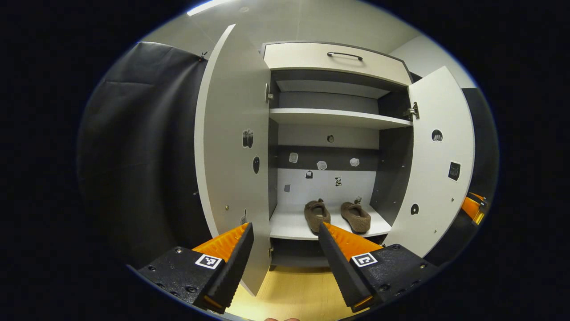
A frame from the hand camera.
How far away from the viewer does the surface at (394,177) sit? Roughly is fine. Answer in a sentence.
Its depth is about 17 inches.
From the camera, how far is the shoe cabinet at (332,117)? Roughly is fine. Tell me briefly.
Close to 16 inches.
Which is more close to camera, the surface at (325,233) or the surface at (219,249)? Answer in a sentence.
I'd say the surface at (219,249).
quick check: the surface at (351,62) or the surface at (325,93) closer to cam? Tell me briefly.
the surface at (351,62)
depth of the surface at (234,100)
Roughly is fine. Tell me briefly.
Close to 7 inches.
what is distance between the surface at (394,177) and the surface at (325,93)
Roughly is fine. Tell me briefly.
About 20 inches, straight-line.
